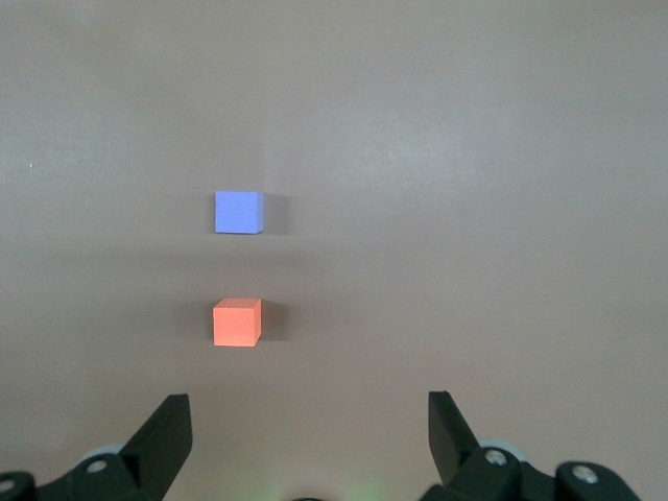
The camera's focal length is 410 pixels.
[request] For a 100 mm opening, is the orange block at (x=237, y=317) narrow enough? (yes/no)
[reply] yes
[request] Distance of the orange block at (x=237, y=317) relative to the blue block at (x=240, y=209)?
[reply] Going straight from the blue block at (x=240, y=209) to the orange block at (x=237, y=317) covers 164 mm.
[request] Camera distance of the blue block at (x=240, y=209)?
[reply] Measured from the camera, the blue block at (x=240, y=209) is 584 mm away.
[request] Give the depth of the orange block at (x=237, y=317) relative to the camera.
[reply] The distance between the lens and the orange block at (x=237, y=317) is 610 mm.
